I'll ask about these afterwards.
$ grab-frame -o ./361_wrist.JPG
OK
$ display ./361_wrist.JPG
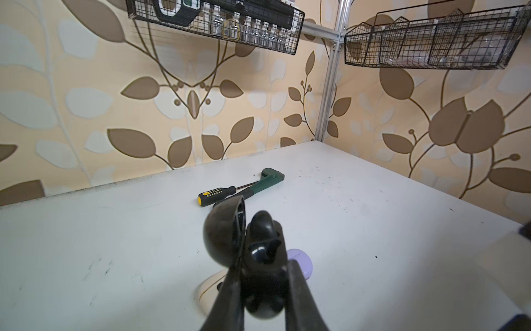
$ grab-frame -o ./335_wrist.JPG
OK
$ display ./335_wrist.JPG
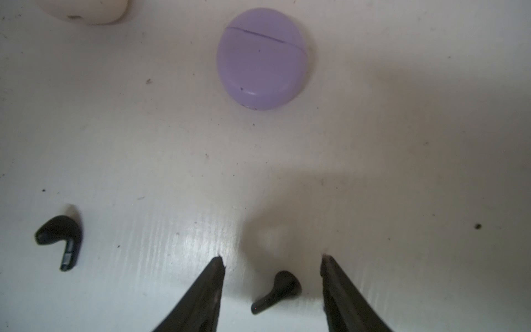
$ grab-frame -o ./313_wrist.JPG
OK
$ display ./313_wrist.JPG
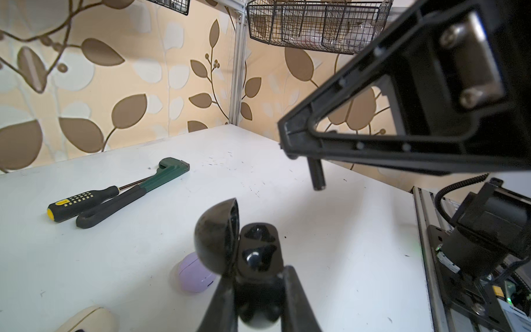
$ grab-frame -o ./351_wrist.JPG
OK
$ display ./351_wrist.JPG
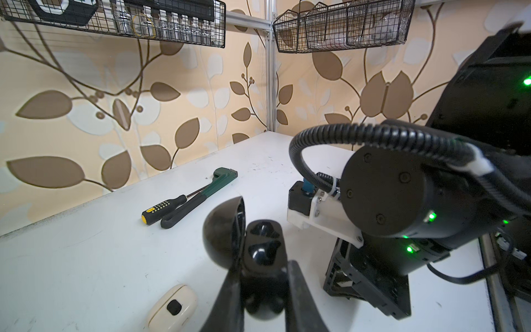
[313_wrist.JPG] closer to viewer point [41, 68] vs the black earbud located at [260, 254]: The black earbud located at [260, 254]
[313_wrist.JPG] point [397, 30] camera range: 75 millimetres
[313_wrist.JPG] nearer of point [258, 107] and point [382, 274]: Point [382, 274]
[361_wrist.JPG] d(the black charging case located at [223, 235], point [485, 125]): 757 millimetres
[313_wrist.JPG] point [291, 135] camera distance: 88 millimetres
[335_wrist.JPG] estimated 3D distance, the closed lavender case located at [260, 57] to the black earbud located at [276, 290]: 118 millimetres
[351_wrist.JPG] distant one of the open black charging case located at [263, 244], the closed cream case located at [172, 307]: The closed cream case
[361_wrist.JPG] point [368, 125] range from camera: 758 millimetres
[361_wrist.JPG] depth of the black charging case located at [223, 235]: 89 millimetres
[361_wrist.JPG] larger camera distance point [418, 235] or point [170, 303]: Point [418, 235]
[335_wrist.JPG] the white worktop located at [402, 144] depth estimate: 111 millimetres
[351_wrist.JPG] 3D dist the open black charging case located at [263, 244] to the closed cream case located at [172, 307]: 219 millimetres
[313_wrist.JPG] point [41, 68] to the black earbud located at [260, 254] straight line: 570 millimetres
